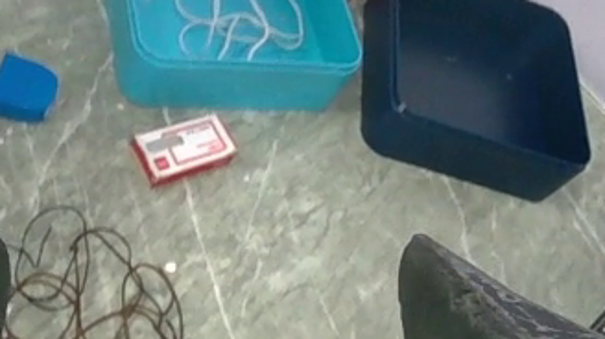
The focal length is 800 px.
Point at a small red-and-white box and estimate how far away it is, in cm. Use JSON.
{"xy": [185, 148], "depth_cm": 57.8}
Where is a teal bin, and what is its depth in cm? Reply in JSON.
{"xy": [174, 70], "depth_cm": 57.1}
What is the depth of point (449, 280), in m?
0.116
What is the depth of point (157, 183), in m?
0.569
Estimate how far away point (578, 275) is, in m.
0.663
